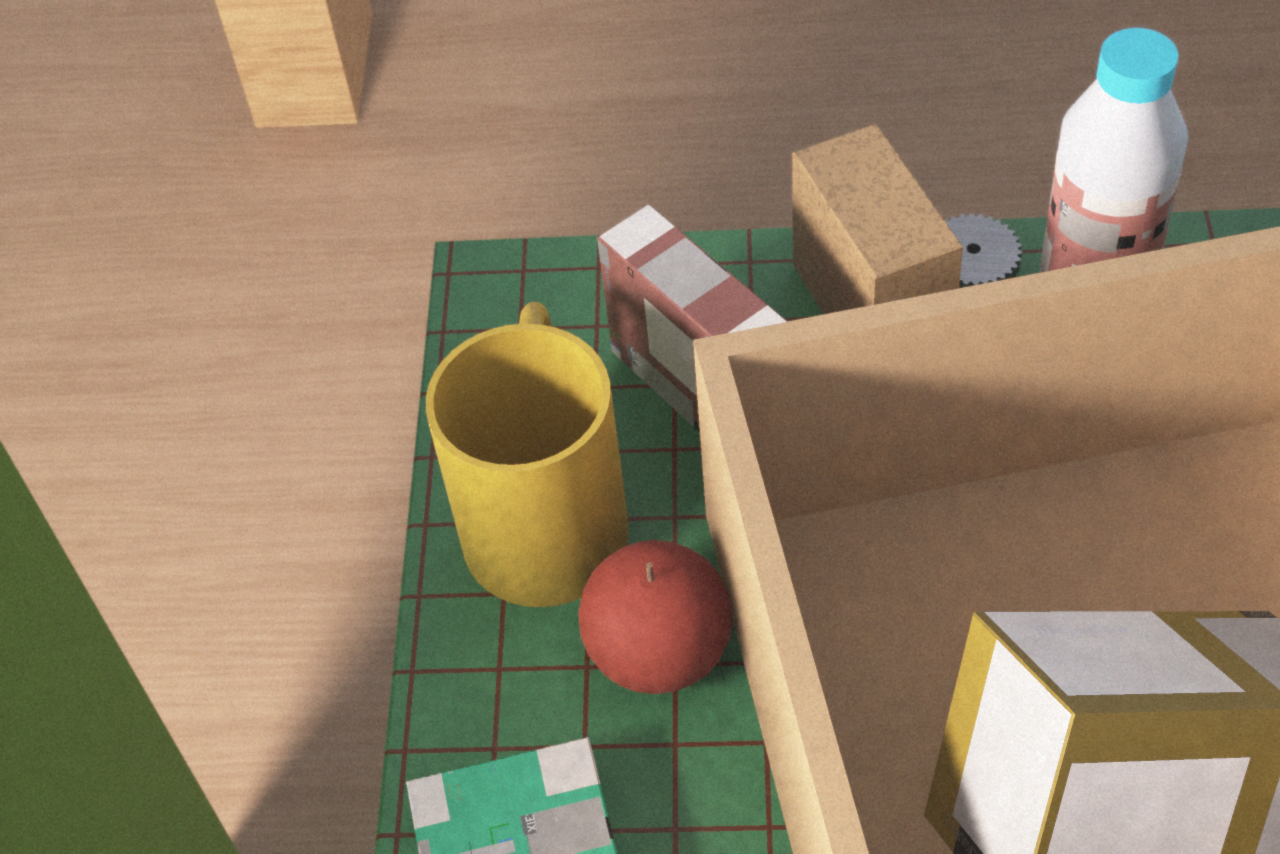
how far away is the bottle at pixel column 1118, row 157 from the camera in this shot
Tell me briefly. Answer: The camera is 0.772 m from the bottle at pixel column 1118, row 157.
how far away is the box at pixel column 866, row 226 from the camera in this shot
Tell me briefly. Answer: The camera is 0.800 m from the box at pixel column 866, row 226.
how far away is the mug at pixel column 526, row 419 from the camera in this shot
Tell me briefly. Answer: The camera is 0.797 m from the mug at pixel column 526, row 419.
how far away is the point at column 1208, row 55 from the camera in this shot
Tell me briefly. Answer: The camera is 2.007 m from the point at column 1208, row 55.
how far away is the point at column 736, row 13 from the camera in this shot
Tell me briefly. Answer: The camera is 2.097 m from the point at column 736, row 13.
how far away is the point at column 833, row 281 from the camera in this shot
Tell me briefly. Answer: The camera is 0.839 m from the point at column 833, row 281.
